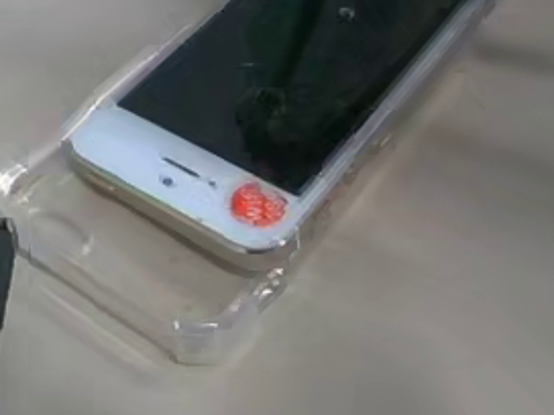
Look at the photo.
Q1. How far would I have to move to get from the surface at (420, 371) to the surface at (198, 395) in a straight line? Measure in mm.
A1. Approximately 42 mm.

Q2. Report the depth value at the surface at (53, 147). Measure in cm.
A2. Approximately 18.1 cm.

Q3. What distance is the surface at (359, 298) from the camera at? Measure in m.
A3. Approximately 0.164 m.

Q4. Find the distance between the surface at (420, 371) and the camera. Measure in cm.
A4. Approximately 15.3 cm.

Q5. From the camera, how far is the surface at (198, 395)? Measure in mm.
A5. Approximately 147 mm.

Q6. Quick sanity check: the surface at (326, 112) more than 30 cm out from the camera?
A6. No.

